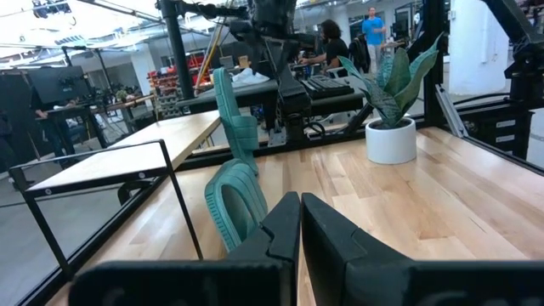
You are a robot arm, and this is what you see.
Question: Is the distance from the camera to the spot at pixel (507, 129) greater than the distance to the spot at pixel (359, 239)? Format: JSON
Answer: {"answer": true}

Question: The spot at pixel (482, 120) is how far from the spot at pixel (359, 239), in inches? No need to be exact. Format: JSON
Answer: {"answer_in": 30}

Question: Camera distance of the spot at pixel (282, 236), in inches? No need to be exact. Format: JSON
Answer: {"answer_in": 3}

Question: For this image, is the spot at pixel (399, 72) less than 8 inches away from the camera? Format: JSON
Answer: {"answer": false}

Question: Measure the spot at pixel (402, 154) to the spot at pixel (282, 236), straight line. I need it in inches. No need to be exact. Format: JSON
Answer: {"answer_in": 20}

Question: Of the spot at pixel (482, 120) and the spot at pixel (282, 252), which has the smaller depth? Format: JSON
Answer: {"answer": "spot at pixel (282, 252)"}

